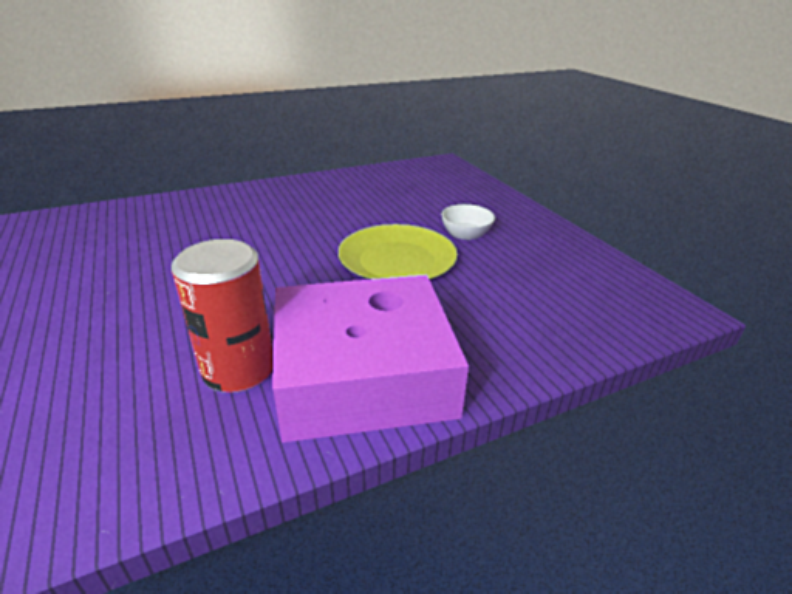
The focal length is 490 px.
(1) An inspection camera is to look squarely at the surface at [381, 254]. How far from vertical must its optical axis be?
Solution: About 0°.
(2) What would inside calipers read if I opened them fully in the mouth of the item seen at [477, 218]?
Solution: About 7.0cm.
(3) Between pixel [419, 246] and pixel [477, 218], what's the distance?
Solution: About 11.5cm.
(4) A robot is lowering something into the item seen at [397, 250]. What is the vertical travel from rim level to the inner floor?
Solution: About 1.3cm.
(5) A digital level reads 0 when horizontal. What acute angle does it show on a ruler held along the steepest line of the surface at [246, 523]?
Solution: About 89°.
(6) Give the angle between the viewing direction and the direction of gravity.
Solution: About 56°.
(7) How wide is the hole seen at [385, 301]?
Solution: About 3.2cm.
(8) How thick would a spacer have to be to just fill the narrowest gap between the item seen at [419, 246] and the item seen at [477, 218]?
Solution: About 2.2cm.
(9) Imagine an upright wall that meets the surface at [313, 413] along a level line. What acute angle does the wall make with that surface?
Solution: About 0°.
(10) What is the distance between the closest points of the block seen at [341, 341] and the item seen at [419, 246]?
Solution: About 5.8cm.
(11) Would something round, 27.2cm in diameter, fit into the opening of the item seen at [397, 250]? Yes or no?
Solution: No.
